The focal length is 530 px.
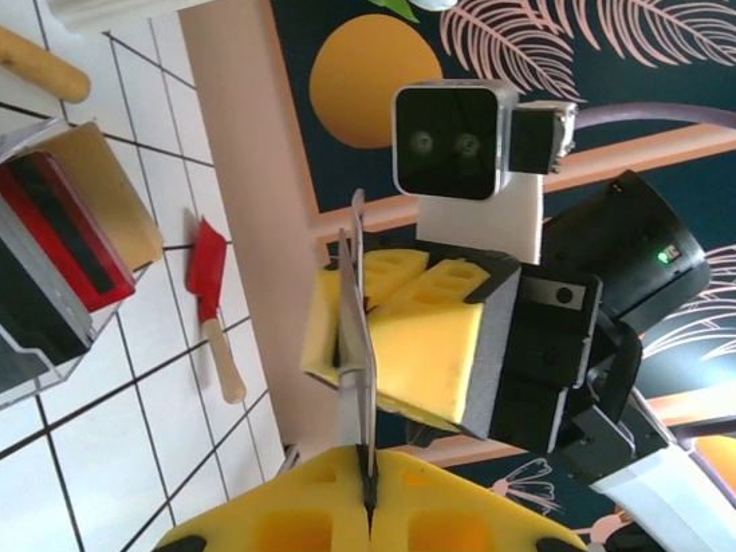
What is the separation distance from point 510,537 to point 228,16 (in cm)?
78.7

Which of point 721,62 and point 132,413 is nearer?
point 132,413

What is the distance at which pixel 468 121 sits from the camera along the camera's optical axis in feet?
0.631

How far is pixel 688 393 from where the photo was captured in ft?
2.382

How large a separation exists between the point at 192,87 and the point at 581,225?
0.564 metres

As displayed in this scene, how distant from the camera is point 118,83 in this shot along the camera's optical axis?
1.583 ft

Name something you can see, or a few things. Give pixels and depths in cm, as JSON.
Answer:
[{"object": "red-bladed toy shovel", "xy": [209, 306], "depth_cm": 55.2}]

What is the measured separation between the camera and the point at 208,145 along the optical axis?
0.714 meters

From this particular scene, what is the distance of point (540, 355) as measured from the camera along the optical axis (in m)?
0.193

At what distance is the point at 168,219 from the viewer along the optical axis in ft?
1.724

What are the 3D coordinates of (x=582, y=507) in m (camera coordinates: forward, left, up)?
(0.744, -0.304, -0.328)

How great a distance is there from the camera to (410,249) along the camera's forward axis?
0.683 ft

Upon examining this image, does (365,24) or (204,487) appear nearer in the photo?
(204,487)

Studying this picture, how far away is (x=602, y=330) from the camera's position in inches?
10.77

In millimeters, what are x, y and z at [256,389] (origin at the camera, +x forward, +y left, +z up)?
(665, 140, -143)

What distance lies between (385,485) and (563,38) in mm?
755

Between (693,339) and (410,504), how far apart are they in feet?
2.567

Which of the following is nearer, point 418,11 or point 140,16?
point 140,16
